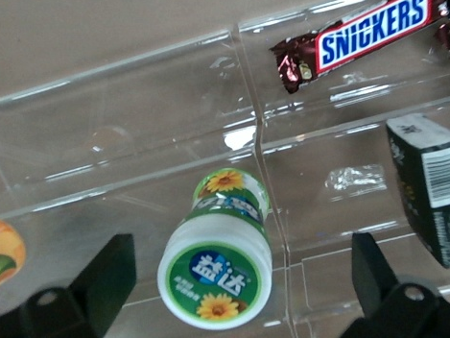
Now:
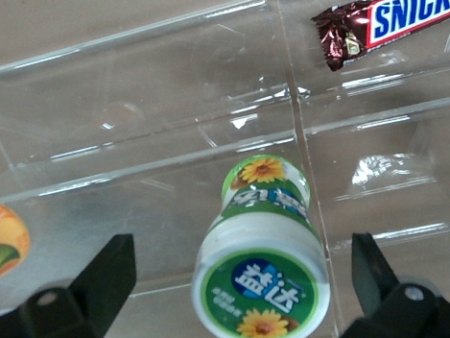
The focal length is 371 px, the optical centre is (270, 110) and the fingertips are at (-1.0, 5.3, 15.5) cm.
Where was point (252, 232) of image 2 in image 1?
[205, 229]
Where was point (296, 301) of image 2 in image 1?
[243, 286]
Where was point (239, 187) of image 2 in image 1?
[203, 196]
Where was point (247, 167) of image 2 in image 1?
[211, 179]
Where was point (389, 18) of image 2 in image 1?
[333, 47]
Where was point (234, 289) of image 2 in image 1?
[192, 277]
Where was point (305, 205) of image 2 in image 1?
[260, 210]
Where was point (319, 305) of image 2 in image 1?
[263, 288]
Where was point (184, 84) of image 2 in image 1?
[164, 109]
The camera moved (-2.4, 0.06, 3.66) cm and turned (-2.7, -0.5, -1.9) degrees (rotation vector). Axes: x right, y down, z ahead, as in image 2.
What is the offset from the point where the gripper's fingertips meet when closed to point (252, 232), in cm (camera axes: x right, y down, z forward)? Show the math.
In image 1: (205, 229)
Lens distortion: small
With the camera's turn undone = (205, 229) rotated by (2.7, 0.5, 1.9) degrees = (206, 208)
Disparity in x = 206 - 252 = -46 px
Pixels from centre = 206 - 270 = -64 px
Depth = (focal length · move right - pixels from centre · move ahead) / disparity = (371 · (-2.4) - (-64) · 3.66) / (-46) = (-890.4 - (-234.24)) / (-46) = -656.16 / (-46) = 14.3 cm
Right of the camera = (x - centre x) · depth / focal length = (252 - 270) · 14.3 / 371 = -0.7 cm
Down from the camera = (y - centre y) · depth / focal length = (232 - 110) · 14.3 / 371 = 4.7 cm
From the fingertips = (right, down, depth) - fingertips = (-0.7, 4.7, 14.3) - (-1.0, 5.3, 15.5) = (0.3, -0.6, -1.2) cm
Would closing now pinch that exact spot? yes
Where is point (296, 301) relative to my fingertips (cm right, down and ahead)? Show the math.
In image 1: (243, 286)
Lens distortion: small
With the camera's turn undone = (243, 286) rotated by (2.7, 0.5, 1.9) degrees = (241, 264)
Disparity in x = 241 - 296 = -55 px
Pixels from centre = 241 - 270 = -29 px
Depth = (focal length · move right - pixels from centre · move ahead) / disparity = (371 · (-2.4) - (-29) · 3.66) / (-55) = (-890.4 - (-106.14)) / (-55) = -784.26 / (-55) = 14.3 cm
Right of the camera = (x - centre x) · depth / focal length = (296 - 270) · 14.3 / 371 = 1.0 cm
Down from the camera = (y - centre y) · depth / focal length = (301 - 110) · 14.3 / 371 = 7.4 cm
From the fingertips = (right, down, depth) - fingertips = (1.0, 7.4, 14.3) - (-1.0, 5.3, 15.5) = (2.0, 2.1, -1.2) cm
Would closing now pinch that exact spot? no
